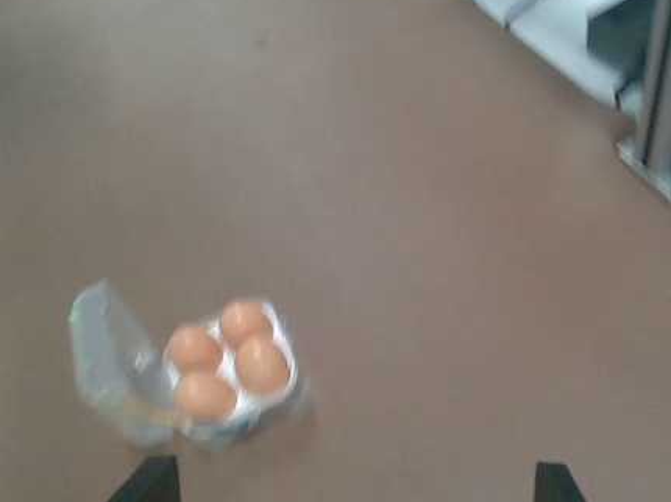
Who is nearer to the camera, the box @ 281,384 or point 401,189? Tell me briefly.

The nearer one is the box @ 281,384.

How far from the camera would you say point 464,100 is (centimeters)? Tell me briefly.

Looks like 70.5 centimetres.

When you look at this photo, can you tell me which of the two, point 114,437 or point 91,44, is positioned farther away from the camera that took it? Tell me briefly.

Point 91,44 is further.

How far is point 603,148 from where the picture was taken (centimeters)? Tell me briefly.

It's about 60.1 centimetres away.

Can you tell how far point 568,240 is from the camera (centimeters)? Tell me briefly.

The depth is 53.7 centimetres.

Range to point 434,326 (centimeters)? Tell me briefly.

Depth: 51.4 centimetres.

